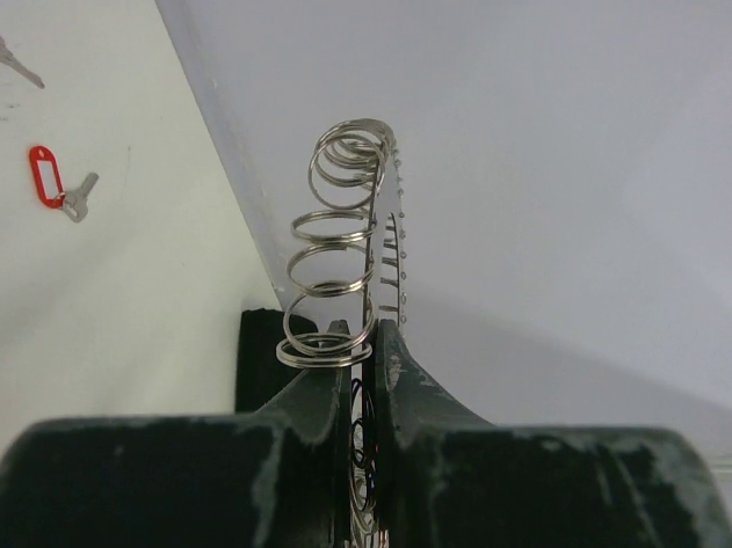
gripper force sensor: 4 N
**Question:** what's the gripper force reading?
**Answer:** The gripper force sensor reads 4 N.

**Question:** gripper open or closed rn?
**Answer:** Closed, or nearly so

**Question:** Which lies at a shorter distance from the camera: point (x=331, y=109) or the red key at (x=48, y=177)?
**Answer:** the red key at (x=48, y=177)

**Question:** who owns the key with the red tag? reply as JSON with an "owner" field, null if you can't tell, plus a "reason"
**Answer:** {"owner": null, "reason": "can't tell who owns it from a photo"}

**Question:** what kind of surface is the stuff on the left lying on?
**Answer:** It's lying on a plain off-white flat surface.

